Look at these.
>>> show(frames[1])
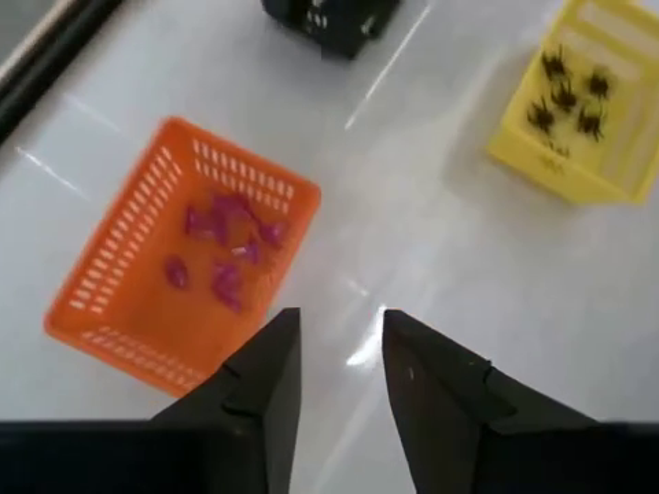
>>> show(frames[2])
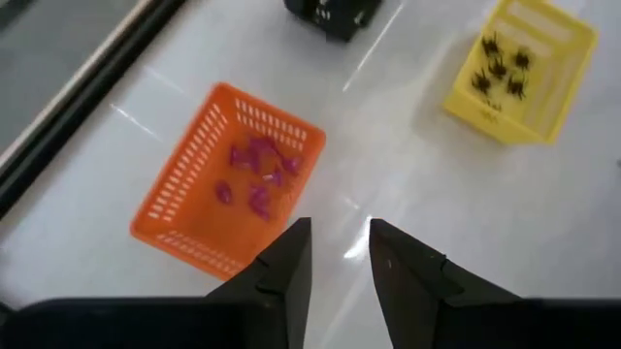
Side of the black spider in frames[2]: right.
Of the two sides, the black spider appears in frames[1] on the right.
